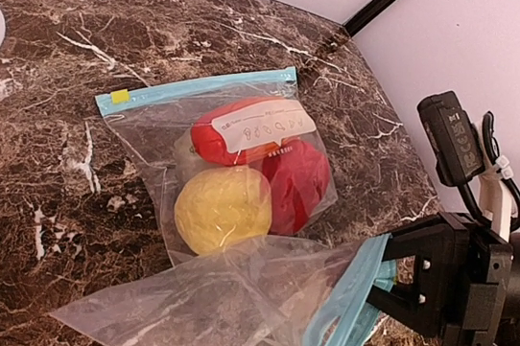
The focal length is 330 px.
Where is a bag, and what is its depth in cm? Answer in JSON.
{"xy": [226, 150], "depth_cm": 23.3}
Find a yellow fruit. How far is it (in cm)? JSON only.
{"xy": [223, 208], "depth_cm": 22.7}
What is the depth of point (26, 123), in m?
0.207
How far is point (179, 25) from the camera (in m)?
0.373
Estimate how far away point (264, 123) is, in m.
0.257
